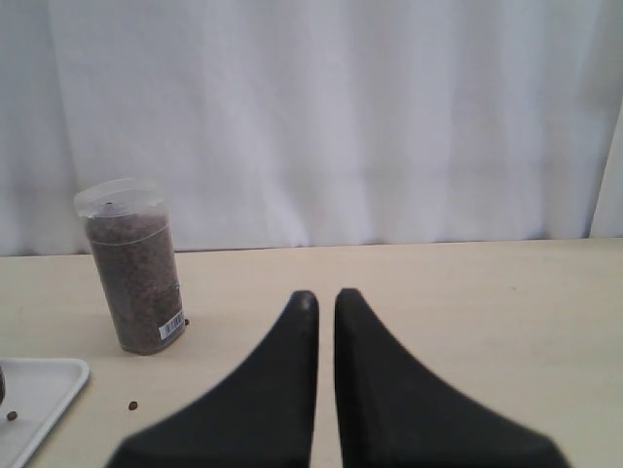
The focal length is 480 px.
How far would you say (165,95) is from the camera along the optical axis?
0.64 meters

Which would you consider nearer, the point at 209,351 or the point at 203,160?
the point at 209,351

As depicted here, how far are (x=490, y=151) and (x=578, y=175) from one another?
4.88 inches

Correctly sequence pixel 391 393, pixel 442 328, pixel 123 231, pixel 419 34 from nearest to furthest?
pixel 391 393, pixel 123 231, pixel 442 328, pixel 419 34

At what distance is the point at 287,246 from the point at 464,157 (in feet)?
0.93

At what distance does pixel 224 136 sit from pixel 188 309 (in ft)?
0.79

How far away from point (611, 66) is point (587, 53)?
1.43 inches

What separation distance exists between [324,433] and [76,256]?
1.746 feet

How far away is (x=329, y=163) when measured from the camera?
2.187 feet

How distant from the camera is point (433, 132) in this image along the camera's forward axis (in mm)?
639

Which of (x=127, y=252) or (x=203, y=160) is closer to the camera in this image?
(x=127, y=252)

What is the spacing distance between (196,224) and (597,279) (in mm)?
536

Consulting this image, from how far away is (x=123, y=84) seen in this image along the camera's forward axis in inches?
25.31

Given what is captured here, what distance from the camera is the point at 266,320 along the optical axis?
543mm

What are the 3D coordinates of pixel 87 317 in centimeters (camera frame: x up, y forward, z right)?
(-12.1, 57.9, -26.7)

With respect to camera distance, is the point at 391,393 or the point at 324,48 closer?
the point at 391,393

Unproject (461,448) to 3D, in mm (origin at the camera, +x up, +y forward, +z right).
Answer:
(-25, 53, 16)

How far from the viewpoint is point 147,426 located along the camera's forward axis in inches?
16.00

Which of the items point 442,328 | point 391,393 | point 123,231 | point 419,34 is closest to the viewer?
point 391,393

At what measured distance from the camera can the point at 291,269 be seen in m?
0.66

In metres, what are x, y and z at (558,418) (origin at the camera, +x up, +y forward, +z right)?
(-0.160, 0.384, 0.197)

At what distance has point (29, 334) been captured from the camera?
1.809 feet

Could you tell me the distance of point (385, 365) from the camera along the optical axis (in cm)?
8.0
